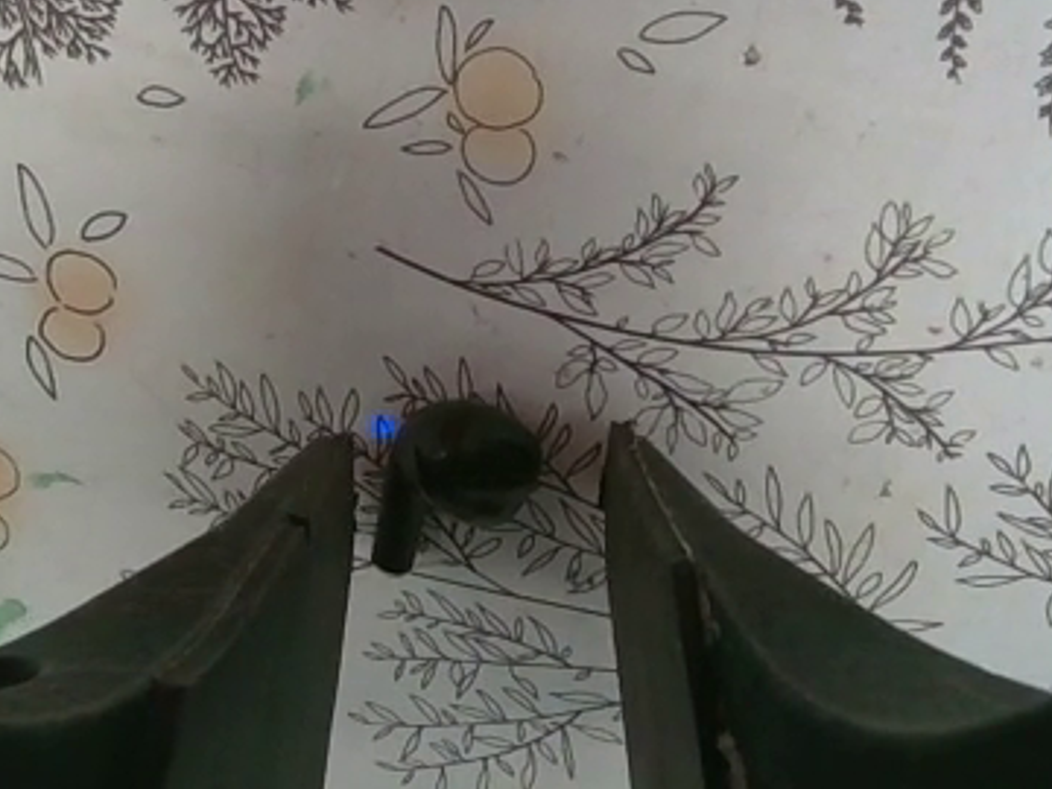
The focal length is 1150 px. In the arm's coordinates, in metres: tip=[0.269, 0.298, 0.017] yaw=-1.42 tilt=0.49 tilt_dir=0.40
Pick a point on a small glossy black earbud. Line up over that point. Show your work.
Small glossy black earbud: pixel (466, 463)
Spot straight below the gripper: (478, 463)
Gap right in the image ≈ -0.002 m
Gap up in the image ≈ 0.000 m
Image right, in the arm's axes = (cos(yaw), sin(yaw)) = (cos(-1.42), sin(-1.42)) = (0.150, -0.989)
Image up, in the arm's axes = (-sin(yaw), cos(yaw)) = (0.989, 0.150)
Move = gap right × image right + gap up × image up = -0.002 × (0.150, -0.989) + 0.000 × (0.989, 0.150) = (0.000, 0.002) m
Goal = tip + move = (0.269, 0.298) + (0.000, 0.002) = (0.269, 0.300) m
Distance to move = √(0.000² + 0.002²) = 0.002 m
Lined up to begin with (within 0.02 m)? 0.002 < 0.02, so yes
